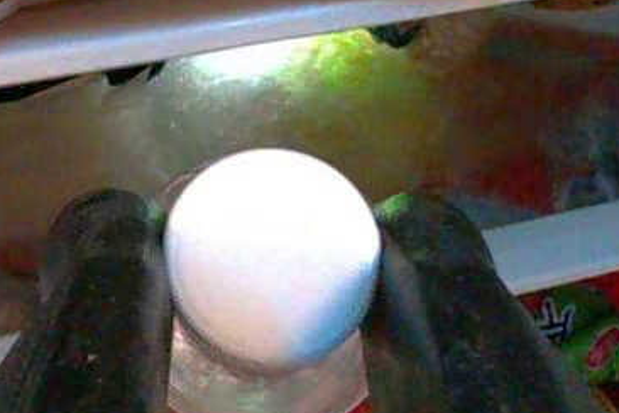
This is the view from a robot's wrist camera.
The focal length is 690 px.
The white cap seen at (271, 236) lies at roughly 8.7 cm from the camera.
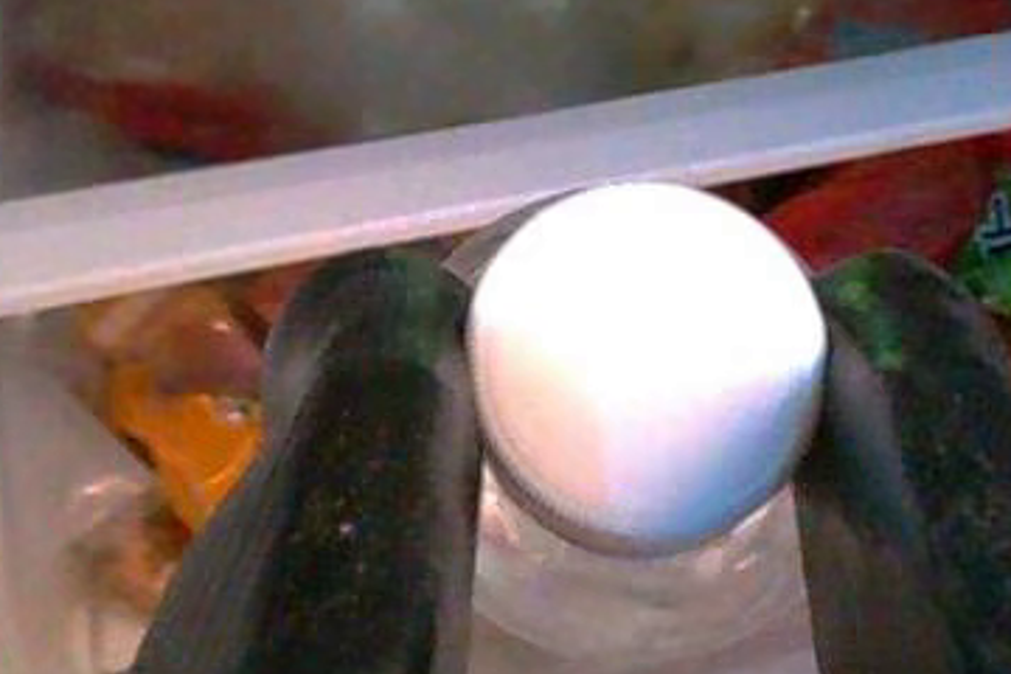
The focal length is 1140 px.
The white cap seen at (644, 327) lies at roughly 8.9 cm from the camera.
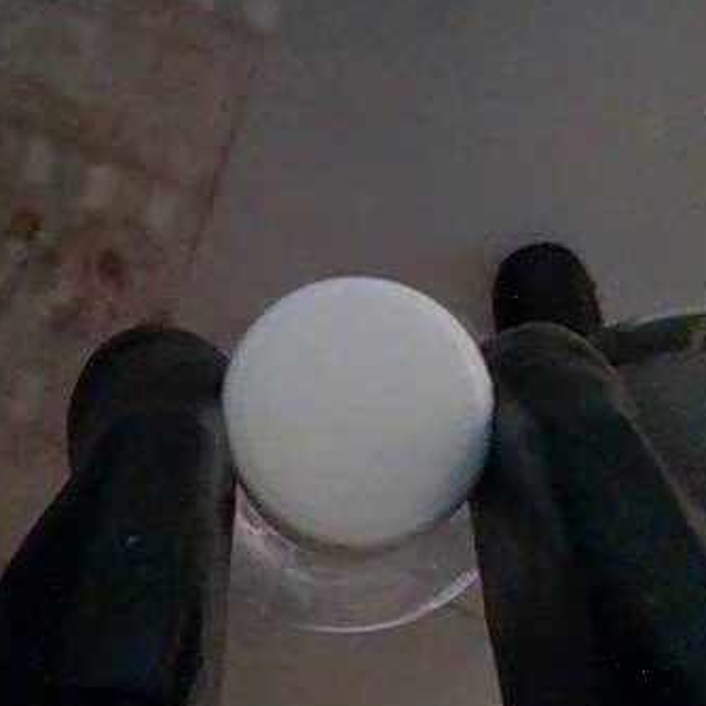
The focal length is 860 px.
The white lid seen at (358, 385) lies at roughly 8.6 cm from the camera.
